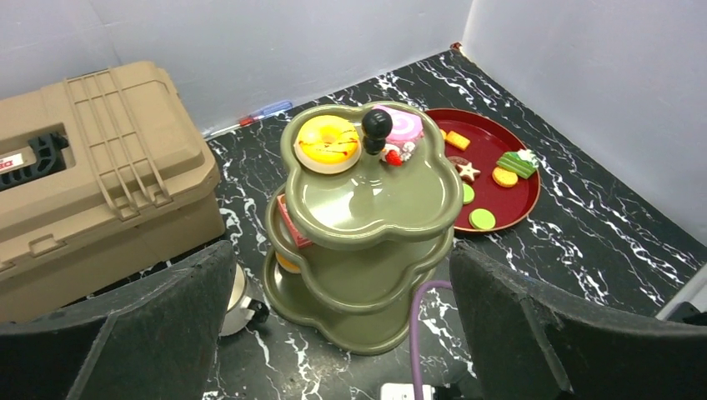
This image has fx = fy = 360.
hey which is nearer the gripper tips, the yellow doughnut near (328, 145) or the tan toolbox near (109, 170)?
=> yellow doughnut
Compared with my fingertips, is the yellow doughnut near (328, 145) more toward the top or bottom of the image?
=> top
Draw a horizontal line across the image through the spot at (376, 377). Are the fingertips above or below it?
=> above
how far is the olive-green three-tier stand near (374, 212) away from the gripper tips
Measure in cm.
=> 21
